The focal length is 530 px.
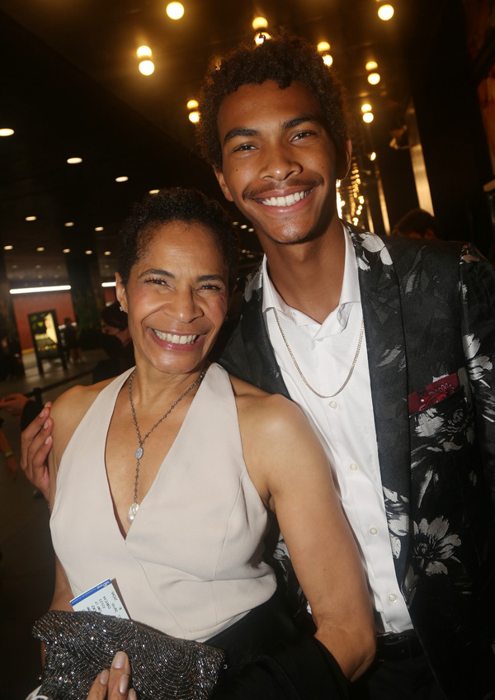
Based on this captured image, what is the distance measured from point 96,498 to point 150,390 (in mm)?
352

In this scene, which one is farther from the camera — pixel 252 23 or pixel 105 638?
pixel 252 23

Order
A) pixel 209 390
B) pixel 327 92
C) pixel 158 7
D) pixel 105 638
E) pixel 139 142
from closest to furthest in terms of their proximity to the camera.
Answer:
1. pixel 105 638
2. pixel 209 390
3. pixel 327 92
4. pixel 158 7
5. pixel 139 142

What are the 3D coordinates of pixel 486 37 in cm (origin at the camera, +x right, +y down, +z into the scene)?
(181, -236, 400)

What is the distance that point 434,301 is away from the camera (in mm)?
1365

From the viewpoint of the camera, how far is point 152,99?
22.3ft

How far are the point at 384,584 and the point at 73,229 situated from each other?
20.1ft

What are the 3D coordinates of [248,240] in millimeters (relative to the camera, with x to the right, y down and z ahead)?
(56, -4919, 23797)

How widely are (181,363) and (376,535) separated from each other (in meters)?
0.69

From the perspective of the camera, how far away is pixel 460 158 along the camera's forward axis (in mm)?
5281

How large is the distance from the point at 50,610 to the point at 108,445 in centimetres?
44

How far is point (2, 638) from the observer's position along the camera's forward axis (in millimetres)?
3215

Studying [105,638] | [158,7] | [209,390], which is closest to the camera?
[105,638]

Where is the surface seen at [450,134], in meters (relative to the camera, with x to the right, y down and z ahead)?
(2.08, -2.22, 5.43)

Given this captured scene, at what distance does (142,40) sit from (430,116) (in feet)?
10.3

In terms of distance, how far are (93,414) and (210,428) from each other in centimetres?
40

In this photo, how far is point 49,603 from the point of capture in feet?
11.5

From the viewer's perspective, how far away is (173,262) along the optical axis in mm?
1463

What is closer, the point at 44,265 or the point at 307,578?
the point at 307,578

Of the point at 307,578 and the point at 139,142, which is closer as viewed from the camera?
the point at 307,578

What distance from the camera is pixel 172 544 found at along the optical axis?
1281mm

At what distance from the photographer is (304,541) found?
1.23m

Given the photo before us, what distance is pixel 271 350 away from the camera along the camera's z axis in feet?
5.05
